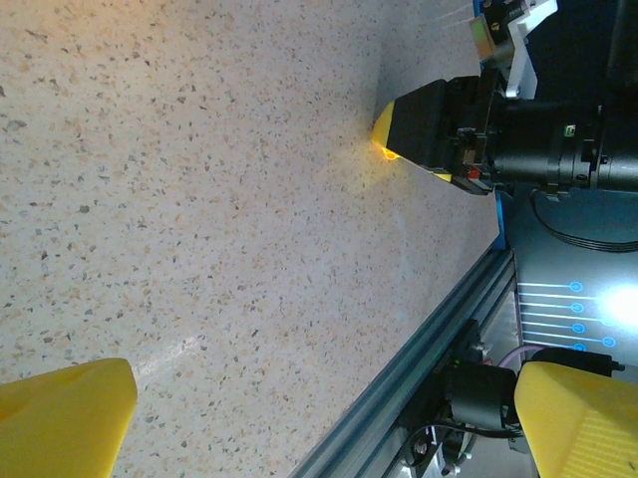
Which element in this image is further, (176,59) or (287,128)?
(287,128)

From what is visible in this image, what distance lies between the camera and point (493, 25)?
0.854 feet

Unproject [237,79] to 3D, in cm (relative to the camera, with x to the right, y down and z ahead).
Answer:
(-4.5, -8.9, 21.6)

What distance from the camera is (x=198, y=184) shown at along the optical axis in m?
0.196

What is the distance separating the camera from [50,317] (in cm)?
14.6

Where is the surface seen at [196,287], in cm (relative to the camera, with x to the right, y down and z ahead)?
(-6.1, 2.4, 19.4)

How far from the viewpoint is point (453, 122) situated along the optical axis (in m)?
0.259

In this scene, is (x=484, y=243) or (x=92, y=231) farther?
(x=484, y=243)

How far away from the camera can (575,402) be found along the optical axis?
7.2cm

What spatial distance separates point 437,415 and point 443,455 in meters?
0.071

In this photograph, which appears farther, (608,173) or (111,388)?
(608,173)

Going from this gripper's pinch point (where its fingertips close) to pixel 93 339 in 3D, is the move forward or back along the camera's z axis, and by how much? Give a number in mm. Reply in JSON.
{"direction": "forward", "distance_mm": 65}

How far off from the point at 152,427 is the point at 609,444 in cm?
17.5

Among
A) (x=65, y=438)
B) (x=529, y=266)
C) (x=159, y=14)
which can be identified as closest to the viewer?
(x=65, y=438)

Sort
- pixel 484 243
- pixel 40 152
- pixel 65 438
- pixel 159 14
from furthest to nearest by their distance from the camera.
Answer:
pixel 484 243 > pixel 159 14 > pixel 40 152 > pixel 65 438

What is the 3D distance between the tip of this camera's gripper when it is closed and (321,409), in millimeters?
193

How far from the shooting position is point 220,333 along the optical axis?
0.672 feet

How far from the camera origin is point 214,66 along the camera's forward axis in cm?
20.4

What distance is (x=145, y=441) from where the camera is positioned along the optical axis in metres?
0.173

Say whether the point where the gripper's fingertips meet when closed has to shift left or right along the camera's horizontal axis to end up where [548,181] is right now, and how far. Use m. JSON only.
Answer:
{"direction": "right", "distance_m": 0.141}

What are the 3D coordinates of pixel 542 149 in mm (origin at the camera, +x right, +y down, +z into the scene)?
(136, -54, 233)

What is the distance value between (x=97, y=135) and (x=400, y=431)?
0.331 meters

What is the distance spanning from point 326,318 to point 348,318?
0.026 m

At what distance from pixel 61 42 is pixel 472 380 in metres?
0.410

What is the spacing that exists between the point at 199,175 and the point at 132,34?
2.69 inches

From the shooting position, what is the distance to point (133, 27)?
171 millimetres

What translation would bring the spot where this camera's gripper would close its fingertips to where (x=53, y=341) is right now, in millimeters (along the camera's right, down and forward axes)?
(-103, 5, 54)
